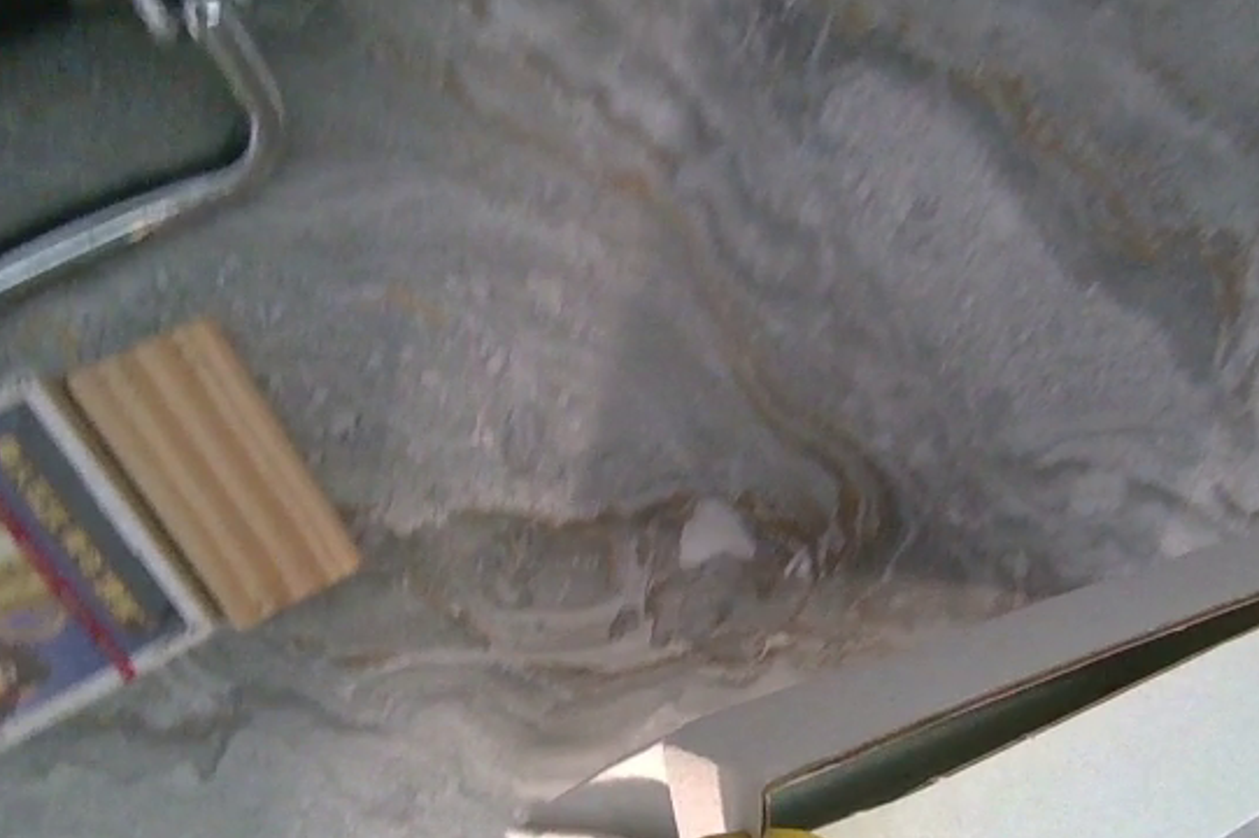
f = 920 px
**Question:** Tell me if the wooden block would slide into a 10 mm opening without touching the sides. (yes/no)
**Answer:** no

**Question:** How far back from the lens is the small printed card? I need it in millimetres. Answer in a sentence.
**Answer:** The depth of the small printed card is 179 mm.

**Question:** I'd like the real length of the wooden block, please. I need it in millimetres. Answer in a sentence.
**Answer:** The true length of the wooden block, not its pixel size, is 59 mm.

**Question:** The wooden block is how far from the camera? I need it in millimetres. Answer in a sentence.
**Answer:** The distance from the camera to the wooden block is 184 mm.

